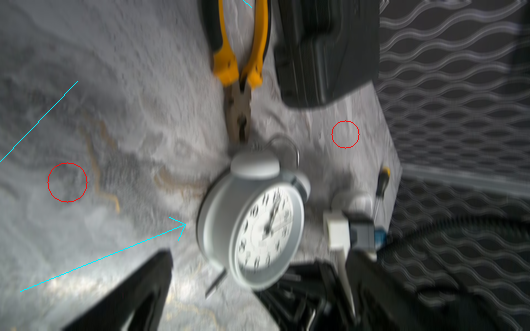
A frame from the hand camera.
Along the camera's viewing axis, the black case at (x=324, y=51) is 19 centimetres out.
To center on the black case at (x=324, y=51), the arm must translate right.
